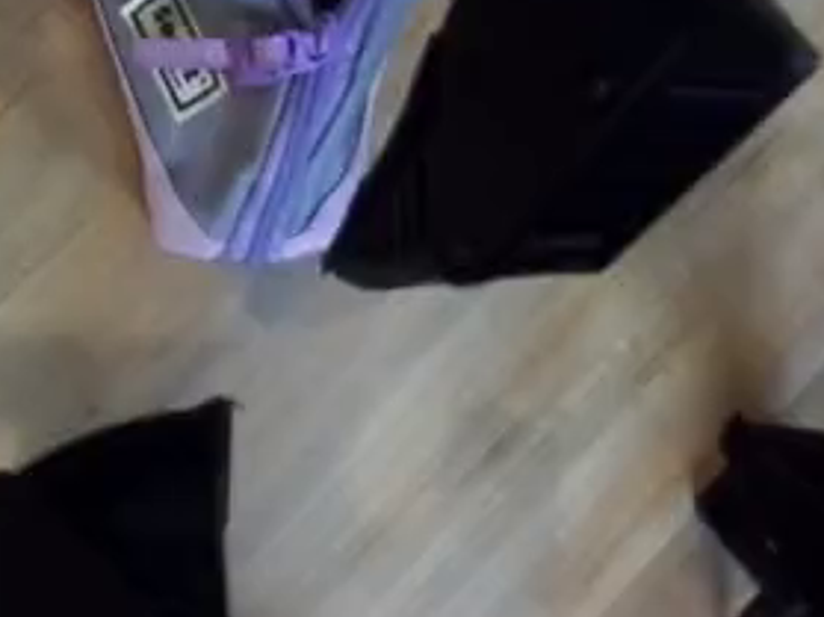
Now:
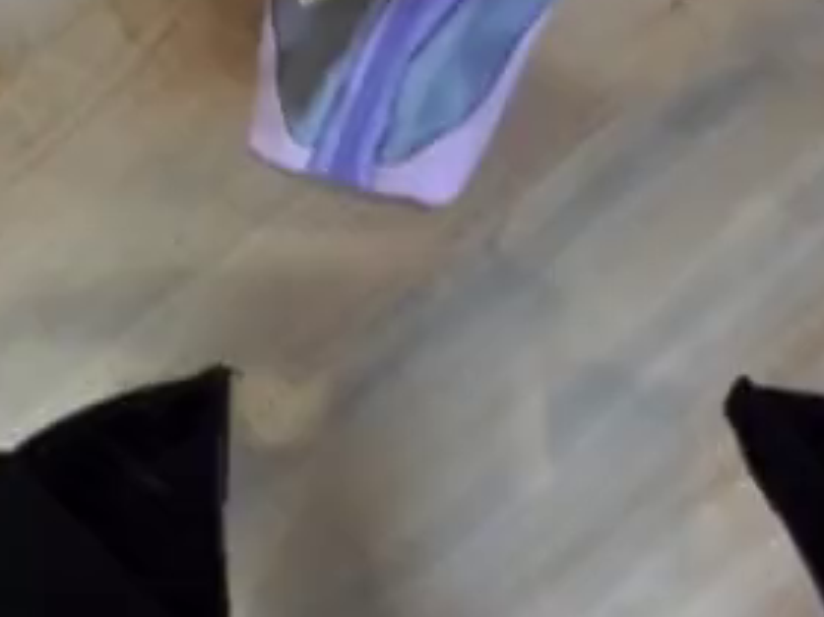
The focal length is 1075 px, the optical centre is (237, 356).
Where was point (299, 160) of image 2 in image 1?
moved
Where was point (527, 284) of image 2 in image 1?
[302, 300]
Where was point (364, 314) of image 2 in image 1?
[152, 341]
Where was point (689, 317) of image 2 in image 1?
[451, 317]
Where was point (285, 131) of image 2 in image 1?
moved
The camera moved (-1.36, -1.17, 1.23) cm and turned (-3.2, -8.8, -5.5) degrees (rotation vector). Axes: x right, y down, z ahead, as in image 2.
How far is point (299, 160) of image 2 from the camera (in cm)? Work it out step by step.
In image 1: it moved, so can't triangulate
Depth ~ 31.9 cm
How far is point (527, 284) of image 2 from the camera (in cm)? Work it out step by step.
In image 1: (302, 300)
Lens distortion: small
Without the rotation = (302, 300) rotated by (3.2, 8.8, 5.5) degrees = (479, 252)
Disparity in x = 479 - 527 = -48 px
Pixels from centre = 479 - 237 = 242 px
Depth = (focal length * move right - pixels from centre * move ahead) / disparity = (1075 * (-1.36) - 242 * 1.23) / (-48) = (-1462 - 297.66) / (-48) = -1759.66 / (-48) = 36.7 cm
